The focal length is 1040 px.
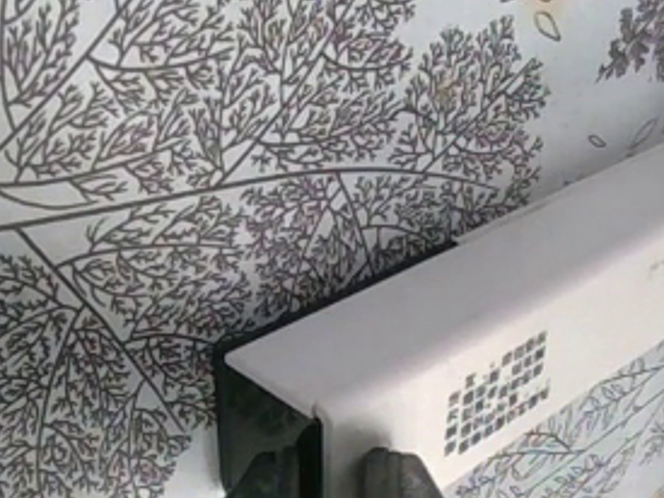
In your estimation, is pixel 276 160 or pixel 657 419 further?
pixel 657 419

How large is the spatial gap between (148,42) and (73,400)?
4.7cm

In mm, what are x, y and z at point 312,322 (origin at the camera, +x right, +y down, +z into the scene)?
(-3, 11, 155)

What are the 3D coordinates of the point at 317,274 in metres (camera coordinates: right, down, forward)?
(-0.002, 0.004, 0.163)

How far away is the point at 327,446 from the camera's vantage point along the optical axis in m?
0.138

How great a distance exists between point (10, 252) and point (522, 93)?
97mm

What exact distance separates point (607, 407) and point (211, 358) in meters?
0.136

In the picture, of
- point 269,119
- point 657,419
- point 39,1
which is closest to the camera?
point 39,1

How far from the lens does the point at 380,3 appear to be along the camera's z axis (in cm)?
15.2

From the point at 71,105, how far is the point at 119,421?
4.6cm

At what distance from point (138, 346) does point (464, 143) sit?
0.221 ft

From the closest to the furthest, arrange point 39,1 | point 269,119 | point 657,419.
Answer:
1. point 39,1
2. point 269,119
3. point 657,419

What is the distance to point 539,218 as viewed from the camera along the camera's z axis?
0.609 feet

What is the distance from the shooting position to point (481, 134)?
0.180 m

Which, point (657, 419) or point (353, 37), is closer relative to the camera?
point (353, 37)

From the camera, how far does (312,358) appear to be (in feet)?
0.483

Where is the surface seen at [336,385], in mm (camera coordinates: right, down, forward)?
(1, 19, 141)

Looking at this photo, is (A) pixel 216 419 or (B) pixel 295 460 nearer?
(B) pixel 295 460

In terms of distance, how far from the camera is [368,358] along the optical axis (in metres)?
0.147

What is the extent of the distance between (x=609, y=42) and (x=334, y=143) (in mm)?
71

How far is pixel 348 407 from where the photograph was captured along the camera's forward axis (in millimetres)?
139

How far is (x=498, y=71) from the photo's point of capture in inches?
6.97

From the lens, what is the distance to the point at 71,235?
0.422 ft
